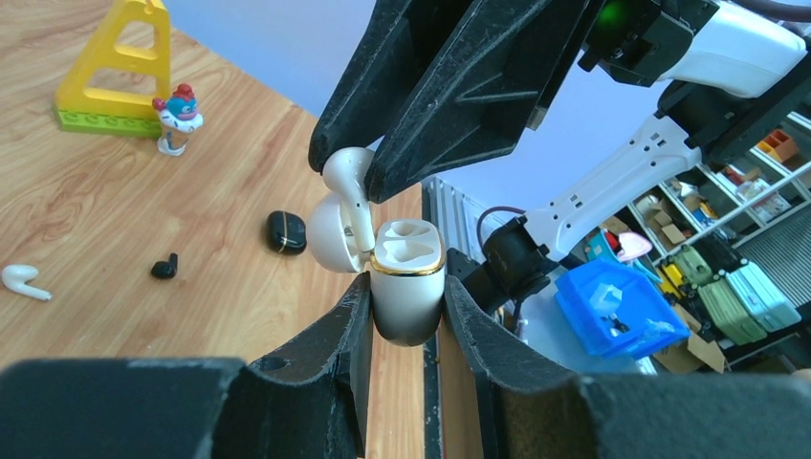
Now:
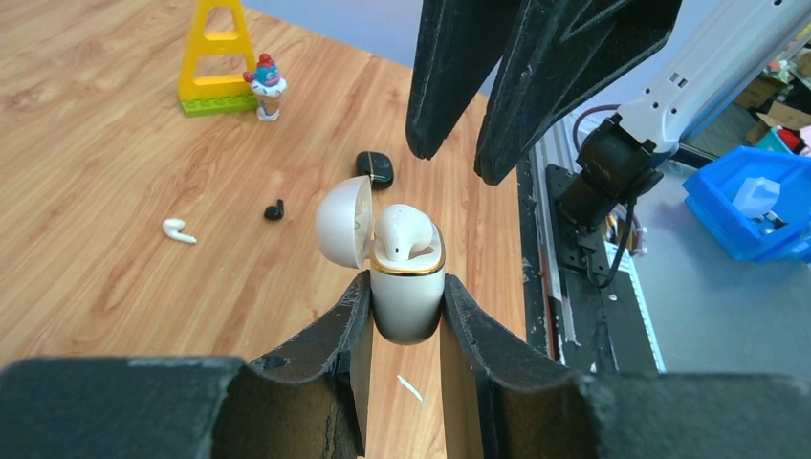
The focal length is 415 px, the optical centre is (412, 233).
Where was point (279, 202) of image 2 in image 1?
[173, 256]
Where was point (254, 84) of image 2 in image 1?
[165, 114]
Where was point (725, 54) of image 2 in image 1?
[614, 194]
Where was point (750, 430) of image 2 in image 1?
on the gripper
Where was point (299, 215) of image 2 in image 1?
[195, 276]
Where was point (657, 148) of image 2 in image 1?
[550, 254]
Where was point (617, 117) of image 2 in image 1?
[523, 218]
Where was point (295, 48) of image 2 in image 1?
[211, 77]
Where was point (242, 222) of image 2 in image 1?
[120, 277]
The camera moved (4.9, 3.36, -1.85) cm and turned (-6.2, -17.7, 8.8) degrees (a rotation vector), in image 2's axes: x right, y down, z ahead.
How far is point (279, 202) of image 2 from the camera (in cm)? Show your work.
In image 1: (173, 256)
Lens distortion: small
Corrected for the turn = (173, 256) rotated by (6.2, 17.7, -8.8) degrees = (324, 234)
Shift in x = 324 - 279 = 45 px
Pixels from centre = 324 - 412 = -88 px
Depth = (focal length * move right - pixels from centre * move ahead) / shift = (415 * 4.9 - (-88) * (-1.85)) / 45 = (2033.5 - 162.8) / 45 = 1870.7 / 45 = 41.6 cm
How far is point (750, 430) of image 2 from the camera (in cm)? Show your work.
In image 1: it moves with the camera, so can't triangulate
Depth by eye: about 3.2 cm
